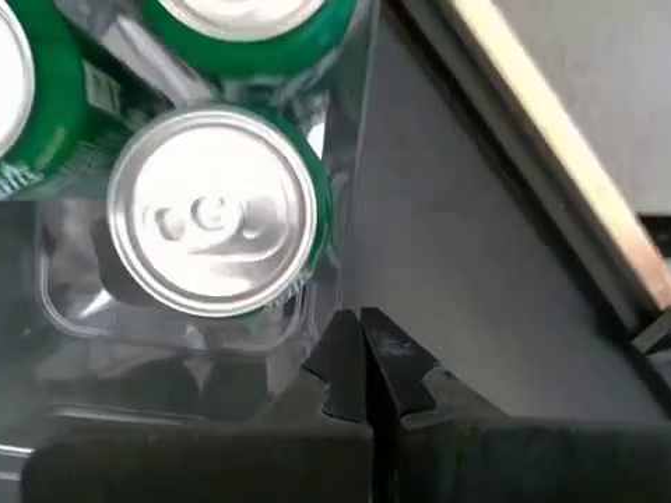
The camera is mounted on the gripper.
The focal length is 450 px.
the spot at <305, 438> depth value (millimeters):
35
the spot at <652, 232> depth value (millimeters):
259
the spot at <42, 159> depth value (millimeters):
116
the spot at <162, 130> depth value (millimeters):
107
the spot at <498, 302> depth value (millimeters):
258
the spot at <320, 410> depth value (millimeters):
62
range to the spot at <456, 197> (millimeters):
250
